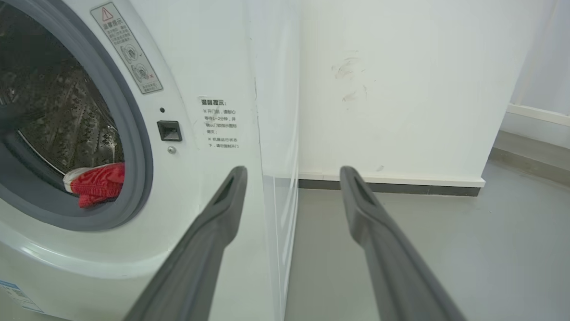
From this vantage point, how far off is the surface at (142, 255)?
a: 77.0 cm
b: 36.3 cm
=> b
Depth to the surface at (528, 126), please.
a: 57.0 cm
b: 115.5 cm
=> b
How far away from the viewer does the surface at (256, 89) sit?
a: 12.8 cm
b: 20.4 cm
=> b
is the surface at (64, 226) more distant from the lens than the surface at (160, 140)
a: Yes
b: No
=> a
